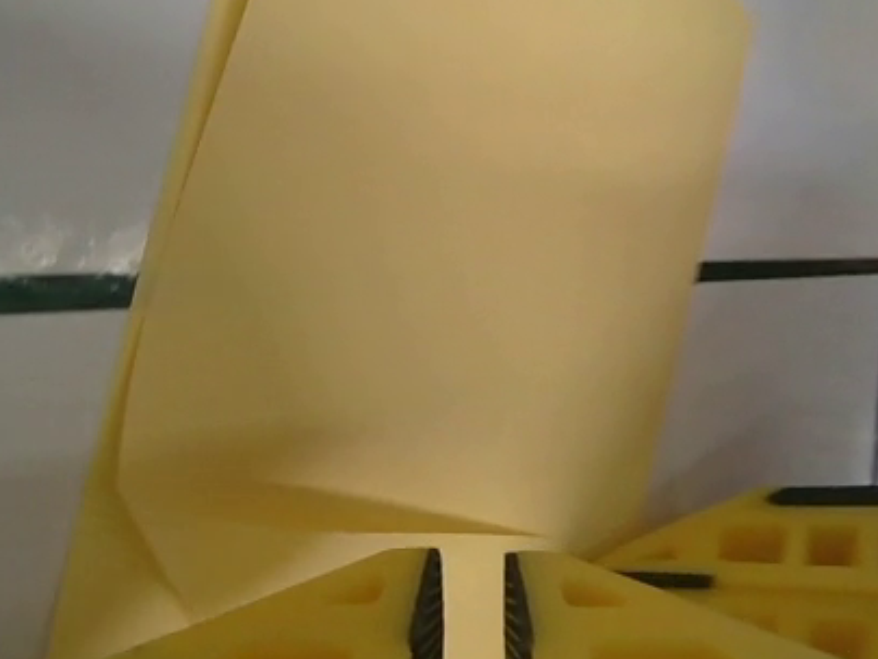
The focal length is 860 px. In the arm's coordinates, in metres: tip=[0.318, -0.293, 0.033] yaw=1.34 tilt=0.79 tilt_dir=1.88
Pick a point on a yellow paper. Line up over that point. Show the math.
Yellow paper: pixel (410, 304)
Going straight down, the gripper lands at: (346, 520)
Offset right in the picture ≈ 0.010 m
Offset up in the picture ≈ 0.028 m
Picture right, in the arm's axes = (cos(yaw), sin(yaw)) = (cos(1.34), sin(1.34)) = (0.229, 0.973)
Picture up, in the arm's axes = (-sin(yaw), cos(yaw)) = (-0.973, 0.229)
Move = offset right × picture right + offset up × picture up = 0.010 × (0.229, 0.973) + 0.028 × (-0.973, 0.229) = (-0.025, 0.016) m
Target = tip + move = (0.318, -0.293) + (-0.025, 0.016) = (0.293, -0.277) m
Distance to move = √((-0.025)² + 0.016²) = 0.030 m
Lined up already (within 0.02 m)? 0.030 ≥ 0.02, so no
